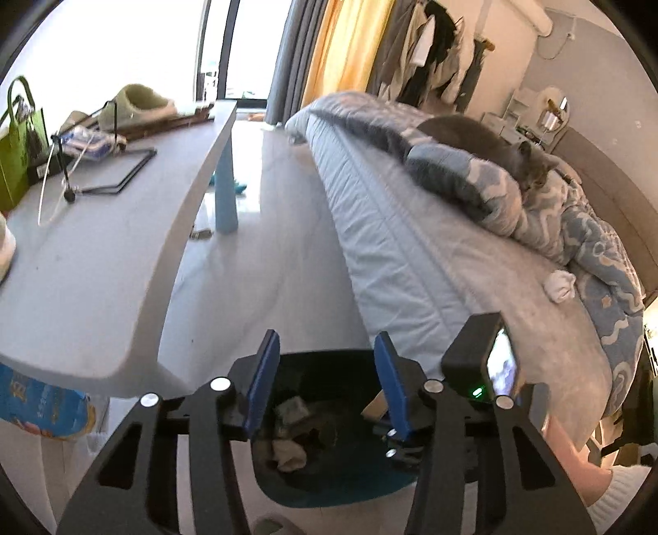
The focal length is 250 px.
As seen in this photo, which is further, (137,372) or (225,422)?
(137,372)

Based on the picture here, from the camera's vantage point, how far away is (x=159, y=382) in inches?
7.59

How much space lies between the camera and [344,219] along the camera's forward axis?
0.60 m

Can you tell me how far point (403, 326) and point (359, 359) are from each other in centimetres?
8.3

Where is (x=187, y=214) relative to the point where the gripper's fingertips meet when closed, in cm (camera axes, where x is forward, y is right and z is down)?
(12.0, -15.8, -10.2)

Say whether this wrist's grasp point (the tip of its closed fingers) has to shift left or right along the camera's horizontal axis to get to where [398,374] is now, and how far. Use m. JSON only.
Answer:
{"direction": "right", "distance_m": 0.027}

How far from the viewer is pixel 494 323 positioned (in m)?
0.15

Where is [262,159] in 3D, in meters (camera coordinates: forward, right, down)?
(1.251, -0.351, -0.618)

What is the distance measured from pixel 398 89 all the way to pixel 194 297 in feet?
5.64

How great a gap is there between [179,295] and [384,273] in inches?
22.61

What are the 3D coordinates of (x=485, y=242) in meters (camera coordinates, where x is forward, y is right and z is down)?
(0.339, 0.249, -0.048)

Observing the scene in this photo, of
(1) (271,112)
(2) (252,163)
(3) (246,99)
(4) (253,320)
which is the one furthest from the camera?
(3) (246,99)

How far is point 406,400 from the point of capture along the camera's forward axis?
74 millimetres

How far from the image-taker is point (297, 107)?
59.50 inches

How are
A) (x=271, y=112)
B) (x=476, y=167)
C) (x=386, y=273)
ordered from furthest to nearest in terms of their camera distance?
(x=271, y=112) > (x=386, y=273) > (x=476, y=167)

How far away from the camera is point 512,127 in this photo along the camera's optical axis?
1.57 metres

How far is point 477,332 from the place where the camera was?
0.14 meters

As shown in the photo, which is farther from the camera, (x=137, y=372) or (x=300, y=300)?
(x=300, y=300)

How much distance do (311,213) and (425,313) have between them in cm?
77.0

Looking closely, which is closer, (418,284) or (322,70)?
(418,284)

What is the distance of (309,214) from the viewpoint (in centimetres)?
100.4

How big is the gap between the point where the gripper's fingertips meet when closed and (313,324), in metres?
0.57

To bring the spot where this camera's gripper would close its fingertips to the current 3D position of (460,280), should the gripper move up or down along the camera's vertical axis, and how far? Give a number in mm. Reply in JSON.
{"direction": "up", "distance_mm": 25}

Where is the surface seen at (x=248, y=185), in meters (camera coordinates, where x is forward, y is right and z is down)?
(1.053, -0.355, -0.394)

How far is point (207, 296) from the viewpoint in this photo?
668 millimetres

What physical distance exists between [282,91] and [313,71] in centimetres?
26.3

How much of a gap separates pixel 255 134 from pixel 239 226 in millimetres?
1007
